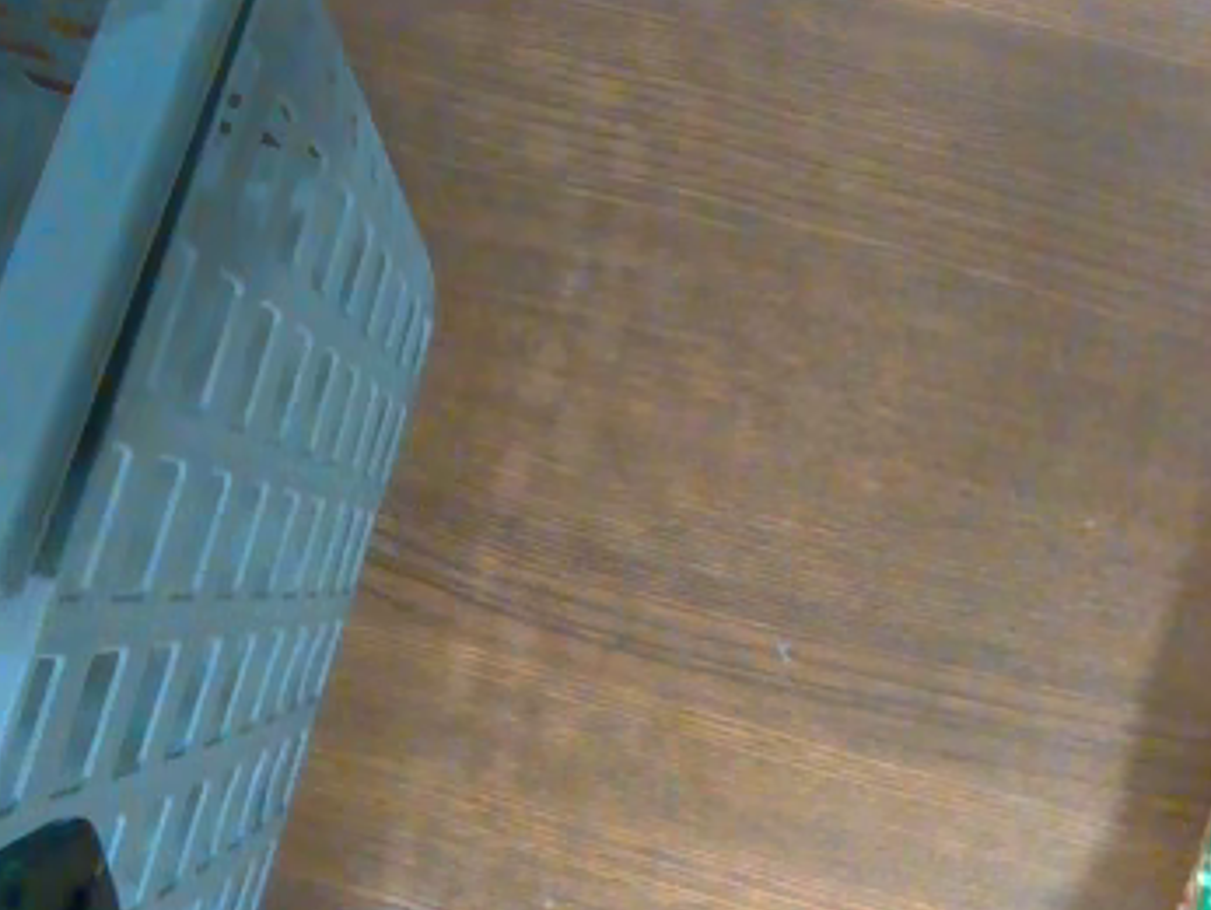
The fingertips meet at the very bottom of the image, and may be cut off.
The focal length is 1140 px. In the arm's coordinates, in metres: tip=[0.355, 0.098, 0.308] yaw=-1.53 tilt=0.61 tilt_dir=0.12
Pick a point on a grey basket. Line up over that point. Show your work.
Grey basket: at (124, 204)
Where the gripper would land: (728, 703)
Offset right in the picture ~ -0.072 m
Offset up in the picture ~ 0.075 m
Picture right, in the arm's axes = (cos(yaw), sin(yaw)) = (cos(-1.53), sin(-1.53)) = (0.041, -0.999)
Picture up, in the arm's axes = (-sin(yaw), cos(yaw)) = (0.999, 0.041)
Move = offset right * picture right + offset up * picture up = -0.072 * (0.041, -0.999) + 0.075 * (0.999, 0.041) = (0.072, 0.075) m
Target = tip + move = (0.355, 0.098) + (0.072, 0.075) = (0.427, 0.173) m
Distance to move = sqrt(0.072**2 + 0.075**2) = 0.104 m
Lined up before the move (within 0.02 m)? 0.104 >= 0.02, so no
